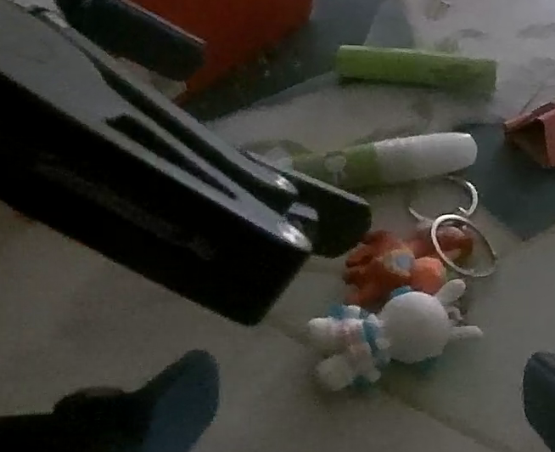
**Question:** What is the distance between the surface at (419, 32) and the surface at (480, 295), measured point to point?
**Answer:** 17.6 cm

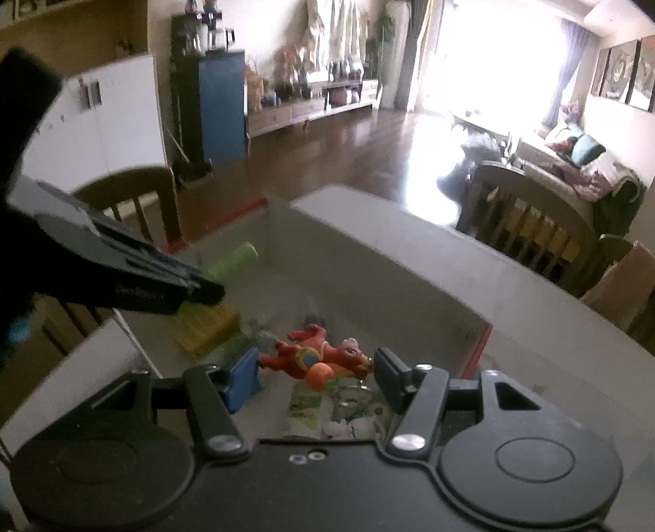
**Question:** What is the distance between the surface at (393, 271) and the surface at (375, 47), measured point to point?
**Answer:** 442.0 cm

